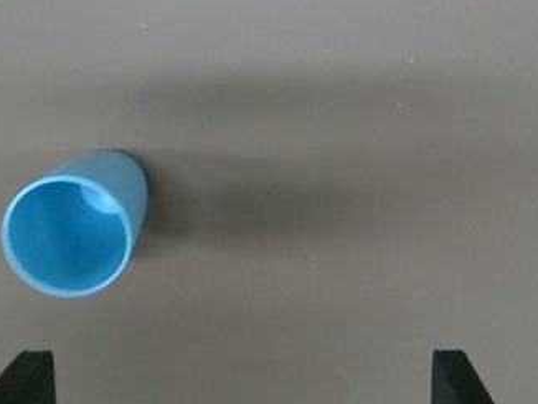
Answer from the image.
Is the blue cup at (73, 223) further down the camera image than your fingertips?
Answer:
No.
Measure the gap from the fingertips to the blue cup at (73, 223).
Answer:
34.5cm.
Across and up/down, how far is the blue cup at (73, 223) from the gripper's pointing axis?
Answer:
14.8cm left / 4.0cm down.
